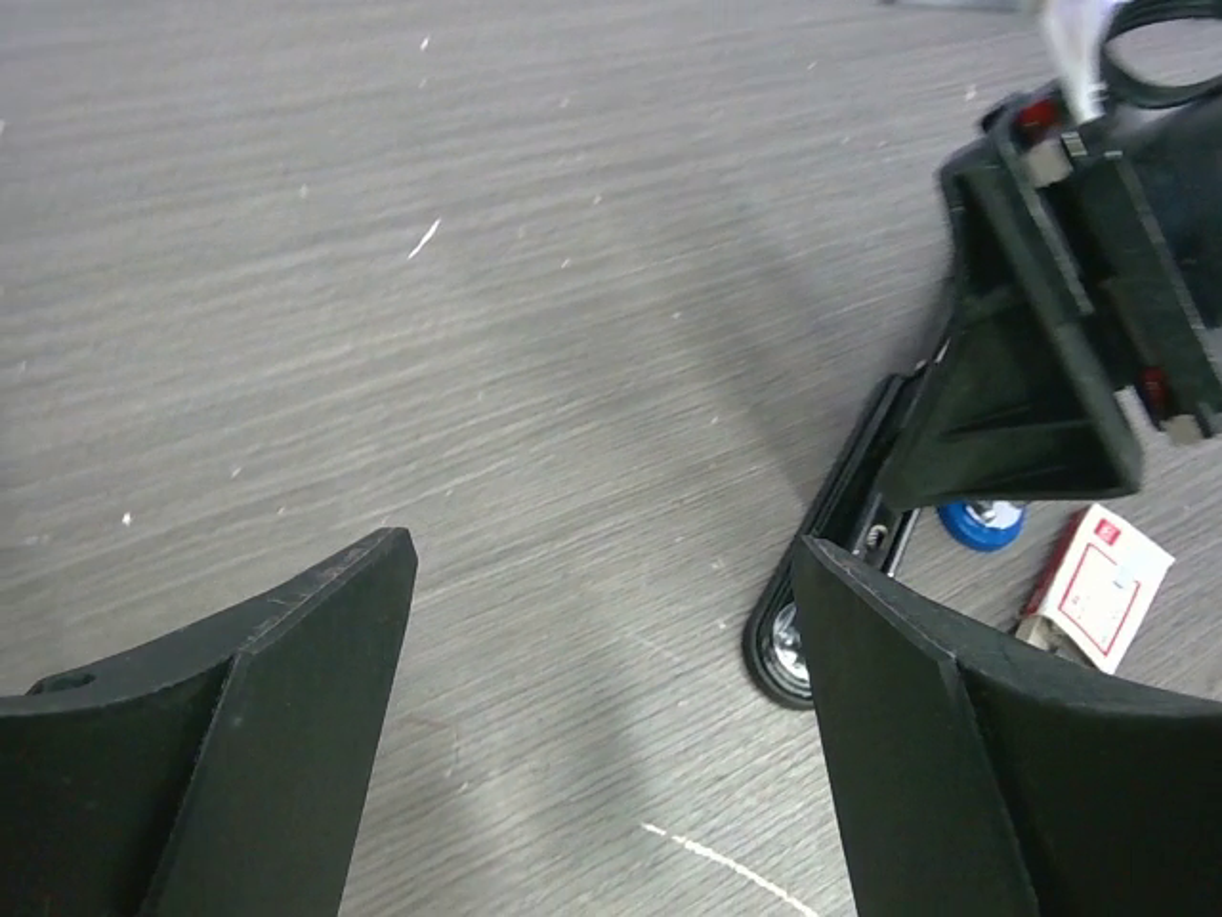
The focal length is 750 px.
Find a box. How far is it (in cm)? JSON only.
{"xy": [1093, 597], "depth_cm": 29.4}
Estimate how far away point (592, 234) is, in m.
0.340
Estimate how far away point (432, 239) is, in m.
0.321
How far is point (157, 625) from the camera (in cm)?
23.8
